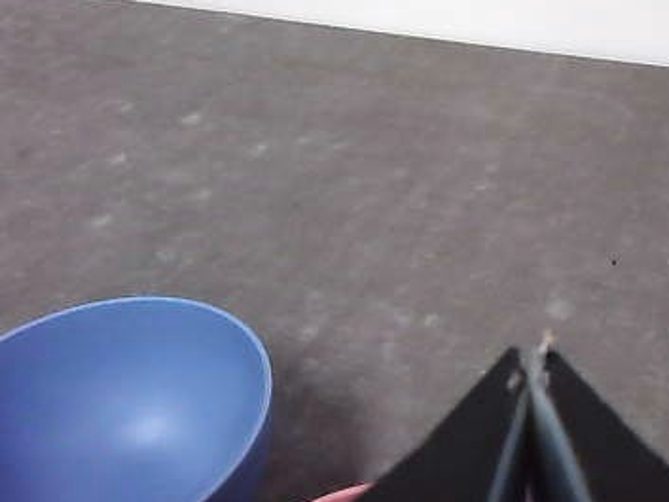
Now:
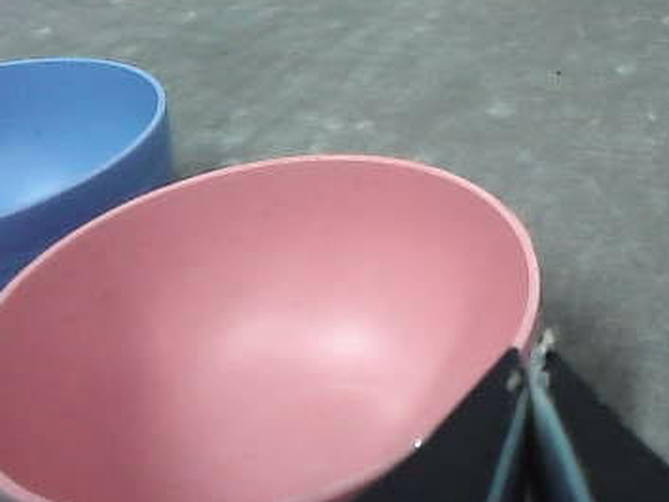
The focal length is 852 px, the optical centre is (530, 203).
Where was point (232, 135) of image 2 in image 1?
[308, 324]
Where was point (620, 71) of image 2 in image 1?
out of view
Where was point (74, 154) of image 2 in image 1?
[176, 379]
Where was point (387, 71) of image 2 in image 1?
[451, 244]
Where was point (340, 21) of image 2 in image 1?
[403, 169]
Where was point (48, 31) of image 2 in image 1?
[124, 159]
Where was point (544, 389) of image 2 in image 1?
on the gripper
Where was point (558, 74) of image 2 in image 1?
[613, 265]
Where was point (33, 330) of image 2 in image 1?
out of view
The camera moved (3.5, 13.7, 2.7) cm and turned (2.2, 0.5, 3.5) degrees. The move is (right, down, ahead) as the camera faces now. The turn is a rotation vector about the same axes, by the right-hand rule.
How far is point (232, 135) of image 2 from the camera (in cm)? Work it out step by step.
In image 1: (308, 324)
Lens distortion: small
Without the rotation = (308, 324) rotated by (-2.2, -0.5, -3.5) degrees = (307, 372)
Disparity in y = 372 - 135 = 237 px
Pixels from centre = 372 - 203 = 169 px
Depth = (focal length × move down - pixels from centre × move ahead) / disparity = (852 × 13.7 - 169 × 2.7) / 237 = (11672.4 - 456.3) / 237 = 11216.1 / 237 = 47.3 cm
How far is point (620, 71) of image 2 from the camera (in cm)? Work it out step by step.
In image 1: out of view, so can't triangulate
Depth ≈ 52.2 cm
